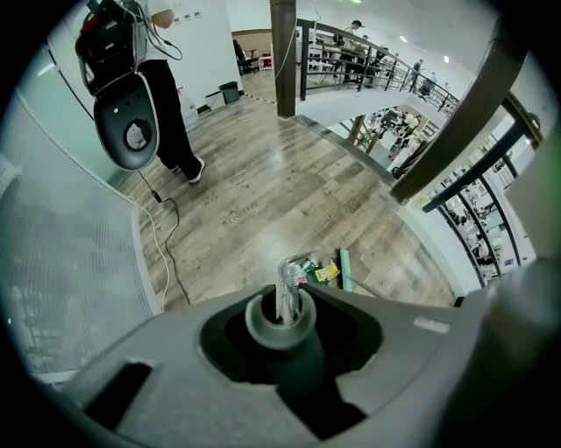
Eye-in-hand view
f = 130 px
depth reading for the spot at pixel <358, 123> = 2234 millimeters
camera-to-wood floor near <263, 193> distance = 897 millimeters
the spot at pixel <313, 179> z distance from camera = 929 millimeters
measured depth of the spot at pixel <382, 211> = 819 millimeters
